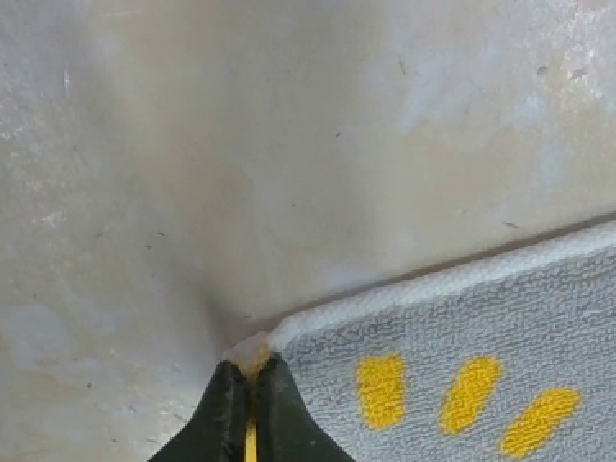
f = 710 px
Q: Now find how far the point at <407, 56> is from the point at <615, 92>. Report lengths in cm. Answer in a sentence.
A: The vector from the point at <615, 92> to the point at <407, 56> has a length of 4 cm.
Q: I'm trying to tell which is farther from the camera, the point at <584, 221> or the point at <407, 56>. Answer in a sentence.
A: For the point at <584, 221> versus the point at <407, 56>, the deeper object is the point at <584, 221>.
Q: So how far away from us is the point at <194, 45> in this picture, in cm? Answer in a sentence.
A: The distance from the camera to the point at <194, 45> is 11 cm.
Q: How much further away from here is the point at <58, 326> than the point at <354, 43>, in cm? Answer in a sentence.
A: Measured from the camera, the point at <58, 326> sits behind the point at <354, 43> by 2 cm.
